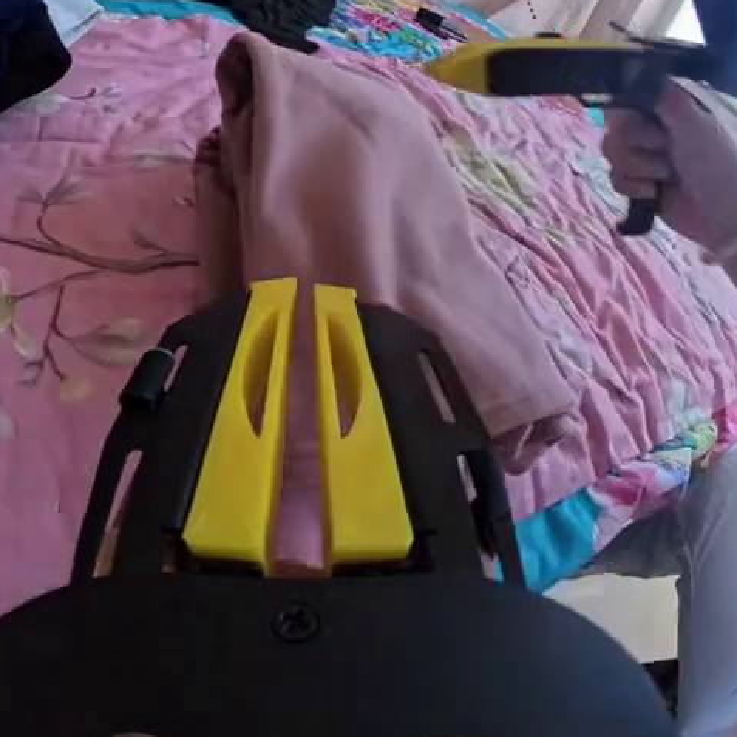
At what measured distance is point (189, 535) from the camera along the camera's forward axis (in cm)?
6.4

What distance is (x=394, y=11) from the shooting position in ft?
3.14

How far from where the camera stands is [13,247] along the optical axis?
0.21 m

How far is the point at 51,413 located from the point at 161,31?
0.56 m

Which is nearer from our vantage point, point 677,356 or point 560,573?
point 560,573

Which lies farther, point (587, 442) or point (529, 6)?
point (529, 6)

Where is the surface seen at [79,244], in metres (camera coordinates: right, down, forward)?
(-0.189, -0.075, 0.235)

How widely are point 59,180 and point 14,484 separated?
0.23 meters

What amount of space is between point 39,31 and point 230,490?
1.309 feet

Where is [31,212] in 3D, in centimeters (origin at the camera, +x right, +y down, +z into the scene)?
(-23.5, -10.0, 23.0)

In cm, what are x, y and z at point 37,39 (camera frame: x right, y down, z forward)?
(-26.8, -25.8, 21.5)

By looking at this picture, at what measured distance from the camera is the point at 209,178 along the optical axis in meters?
0.30

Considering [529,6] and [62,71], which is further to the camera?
[529,6]

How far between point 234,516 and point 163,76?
0.51 meters

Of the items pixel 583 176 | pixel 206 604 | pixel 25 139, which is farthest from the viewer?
pixel 583 176

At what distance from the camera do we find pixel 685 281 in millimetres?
603

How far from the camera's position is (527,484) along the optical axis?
30.2 centimetres

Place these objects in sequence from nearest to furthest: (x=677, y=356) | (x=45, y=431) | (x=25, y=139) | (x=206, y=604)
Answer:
(x=206, y=604), (x=45, y=431), (x=25, y=139), (x=677, y=356)

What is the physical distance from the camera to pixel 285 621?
0.05 m

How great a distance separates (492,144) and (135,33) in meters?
0.54

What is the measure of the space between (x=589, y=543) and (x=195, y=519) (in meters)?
0.32

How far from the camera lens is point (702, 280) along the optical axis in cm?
64.8

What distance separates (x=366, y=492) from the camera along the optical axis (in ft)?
0.24
